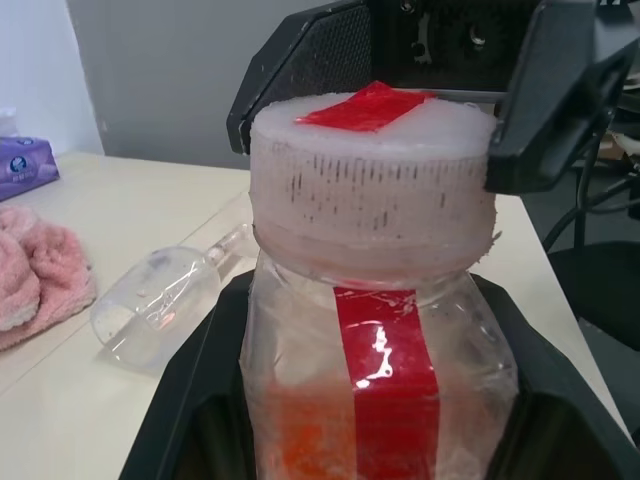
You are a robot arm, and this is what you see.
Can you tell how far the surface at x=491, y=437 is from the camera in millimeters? 62 millimetres
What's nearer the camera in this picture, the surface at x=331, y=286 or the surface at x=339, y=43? the surface at x=331, y=286
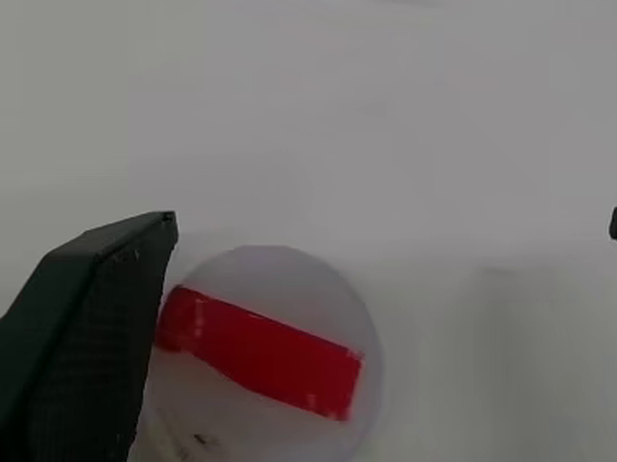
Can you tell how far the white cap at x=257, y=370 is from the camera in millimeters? 104 millimetres
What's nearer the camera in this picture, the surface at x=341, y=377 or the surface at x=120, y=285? the surface at x=120, y=285
